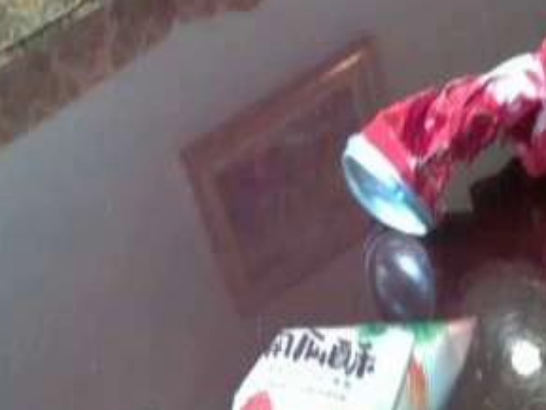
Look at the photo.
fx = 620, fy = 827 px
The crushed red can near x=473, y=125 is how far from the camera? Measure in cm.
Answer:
28.7 centimeters, roughly.
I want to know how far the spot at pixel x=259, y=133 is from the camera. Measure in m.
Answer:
Roughly 0.415 meters from the viewpoint.
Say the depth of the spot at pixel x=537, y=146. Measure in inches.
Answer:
Roughly 11.2 inches from the viewpoint.
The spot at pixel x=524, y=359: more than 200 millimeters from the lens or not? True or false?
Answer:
True.
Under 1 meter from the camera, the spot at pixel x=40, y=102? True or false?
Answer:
True.
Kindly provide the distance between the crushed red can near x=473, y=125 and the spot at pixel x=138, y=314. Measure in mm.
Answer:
Roughly 189 millimeters.
